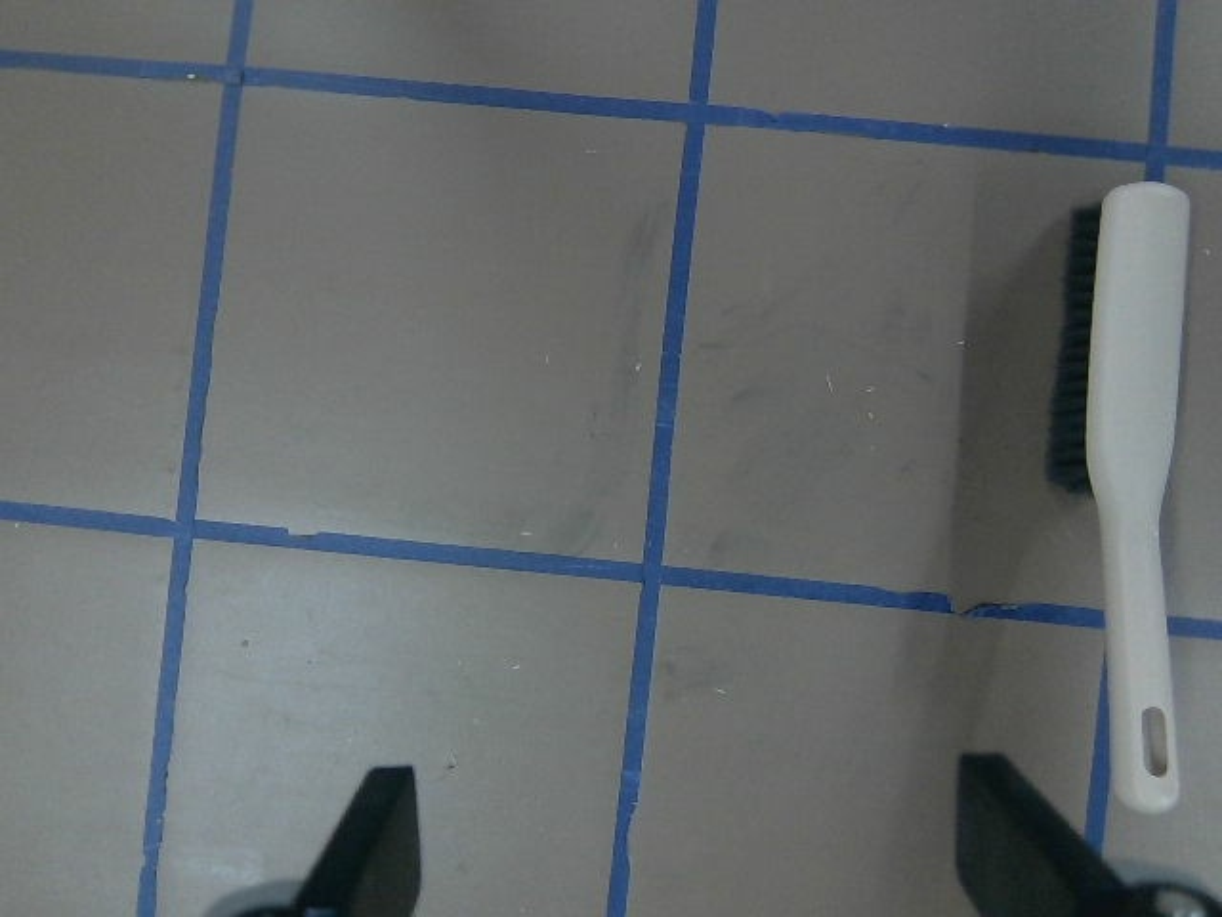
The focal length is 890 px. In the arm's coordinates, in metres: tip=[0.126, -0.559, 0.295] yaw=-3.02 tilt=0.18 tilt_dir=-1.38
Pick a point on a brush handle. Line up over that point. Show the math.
Brush handle: pixel (1142, 228)
Going straight down, the gripper lands at: (652, 615)
Error right in the picture ≈ 0.225 m
Error up in the picture ≈ 0.176 m
Picture right, in the arm's axes = (cos(yaw), sin(yaw)) = (cos(-3.02), sin(-3.02)) = (-0.993, -0.121)
Picture up, in the arm's axes = (-sin(yaw), cos(yaw)) = (0.121, -0.993)
Move = error right × picture right + error up × picture up = 0.225 × (-0.993, -0.121) + 0.176 × (0.121, -0.993) = (-0.202, -0.202) m
New position = tip + move = (0.126, -0.559) + (-0.202, -0.202) = (-0.076, -0.761) m
Distance to move = √((-0.202)² + (-0.202)²) = 0.286 m
Already lined up (within 0.02 m)? 0.286 ≥ 0.02, so no
